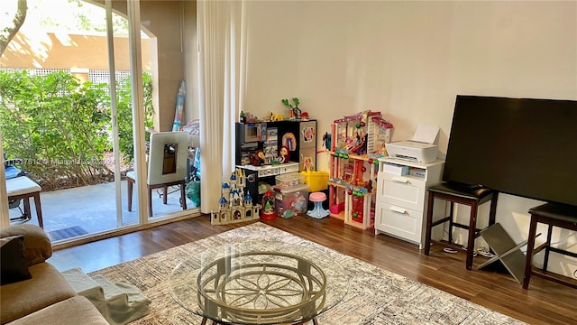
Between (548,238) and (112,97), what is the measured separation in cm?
373

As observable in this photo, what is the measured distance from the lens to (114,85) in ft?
12.4

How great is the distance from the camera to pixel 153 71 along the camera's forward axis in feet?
13.3

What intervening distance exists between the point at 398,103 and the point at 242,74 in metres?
1.69

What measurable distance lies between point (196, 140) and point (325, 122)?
1471mm

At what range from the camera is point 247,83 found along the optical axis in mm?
4695

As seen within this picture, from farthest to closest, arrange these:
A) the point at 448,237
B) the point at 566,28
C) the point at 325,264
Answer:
1. the point at 448,237
2. the point at 566,28
3. the point at 325,264

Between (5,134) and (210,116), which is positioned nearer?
(5,134)

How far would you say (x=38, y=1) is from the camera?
3354mm

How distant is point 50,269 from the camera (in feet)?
7.45

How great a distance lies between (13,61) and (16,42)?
148mm

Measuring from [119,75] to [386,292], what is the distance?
2.86m

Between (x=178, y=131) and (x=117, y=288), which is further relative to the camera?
(x=178, y=131)

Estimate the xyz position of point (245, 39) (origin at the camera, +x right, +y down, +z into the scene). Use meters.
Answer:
(-0.46, -1.34, 4.65)

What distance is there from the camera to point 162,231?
4059 mm

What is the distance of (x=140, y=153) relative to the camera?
13.2ft

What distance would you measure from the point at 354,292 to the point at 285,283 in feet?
2.54

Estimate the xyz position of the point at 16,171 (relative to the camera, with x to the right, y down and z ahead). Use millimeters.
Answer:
(-2161, 68, 3408)

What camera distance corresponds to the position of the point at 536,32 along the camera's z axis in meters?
3.27

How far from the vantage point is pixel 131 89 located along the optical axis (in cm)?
388

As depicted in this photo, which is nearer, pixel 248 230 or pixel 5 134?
pixel 5 134

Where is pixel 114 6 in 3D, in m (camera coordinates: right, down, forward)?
(-1.50, -1.34, 3.70)

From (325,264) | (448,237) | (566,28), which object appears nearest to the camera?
(325,264)
